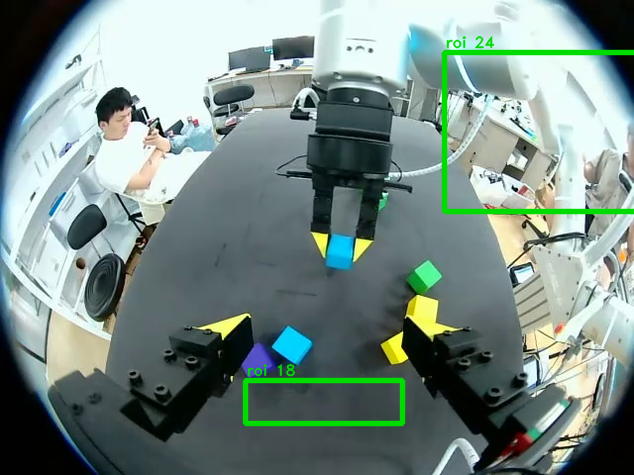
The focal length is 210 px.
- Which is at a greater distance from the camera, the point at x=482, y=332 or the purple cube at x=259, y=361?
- The more distant is the point at x=482, y=332.
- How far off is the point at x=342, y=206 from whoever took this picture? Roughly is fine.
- 0.35 meters, roughly.
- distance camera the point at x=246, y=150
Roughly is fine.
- Somewhere near 0.46 meters.
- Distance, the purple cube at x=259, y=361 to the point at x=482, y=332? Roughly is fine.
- Around 0.30 meters, point to point.
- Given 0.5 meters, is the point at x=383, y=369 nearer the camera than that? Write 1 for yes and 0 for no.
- 1
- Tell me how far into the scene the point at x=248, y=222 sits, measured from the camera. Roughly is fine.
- The depth is 0.33 meters.
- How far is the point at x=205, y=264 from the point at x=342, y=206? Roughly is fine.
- roughly 0.24 meters
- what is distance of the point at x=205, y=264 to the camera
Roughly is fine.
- It's roughly 0.28 meters from the lens.
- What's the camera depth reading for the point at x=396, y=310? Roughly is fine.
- That's 0.25 meters.
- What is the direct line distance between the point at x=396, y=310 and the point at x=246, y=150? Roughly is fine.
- They're about 0.48 meters apart.
